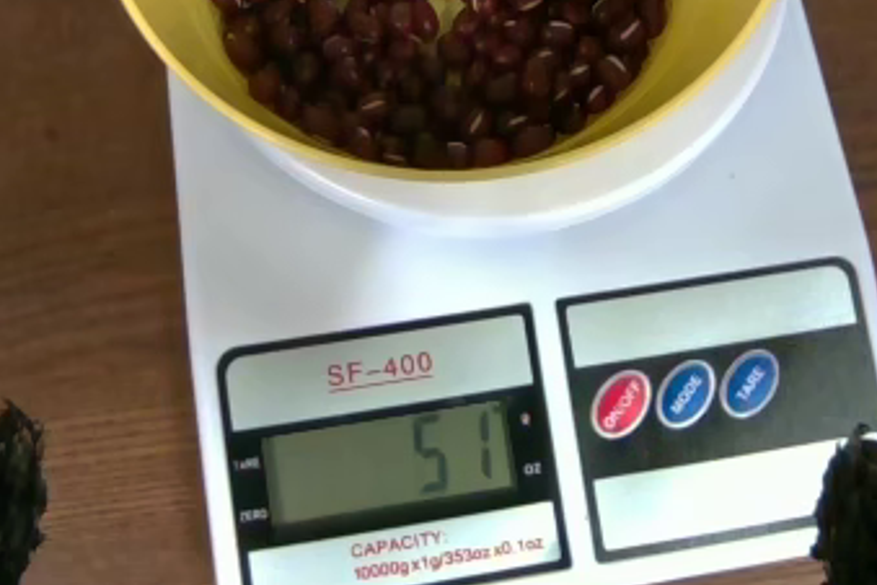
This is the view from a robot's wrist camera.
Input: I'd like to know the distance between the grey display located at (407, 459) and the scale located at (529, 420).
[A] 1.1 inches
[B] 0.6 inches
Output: [A]
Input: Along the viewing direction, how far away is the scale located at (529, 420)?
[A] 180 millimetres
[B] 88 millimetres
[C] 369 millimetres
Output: [A]
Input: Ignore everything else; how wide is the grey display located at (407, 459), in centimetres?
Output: 1.7 centimetres.
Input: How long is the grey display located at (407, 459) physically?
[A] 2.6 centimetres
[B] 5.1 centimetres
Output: [B]
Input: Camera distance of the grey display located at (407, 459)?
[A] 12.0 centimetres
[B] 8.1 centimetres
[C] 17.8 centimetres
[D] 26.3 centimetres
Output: [C]
